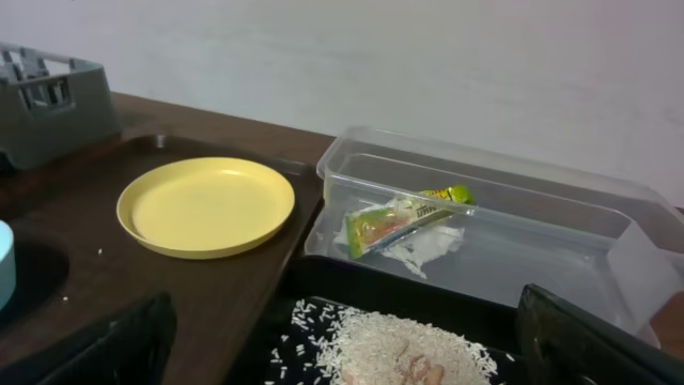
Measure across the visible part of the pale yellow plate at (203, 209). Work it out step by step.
Real size ≈ 18.0 cm
Edges: (118, 213), (293, 202)
Size in pixels = √((293 − 118)² + (213 − 202)²) = 175 px
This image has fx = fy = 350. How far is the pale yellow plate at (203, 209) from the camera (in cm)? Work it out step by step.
Depth = focal length × real size / size in pixels = 350 × 18.0 / 175 = 36.0 cm
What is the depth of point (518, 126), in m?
0.537
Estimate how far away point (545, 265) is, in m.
0.358
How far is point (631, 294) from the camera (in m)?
0.315
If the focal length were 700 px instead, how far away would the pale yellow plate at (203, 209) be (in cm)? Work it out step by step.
Depth = focal length × real size / size in pixels = 700 × 18.0 / 175 = 72.0 cm
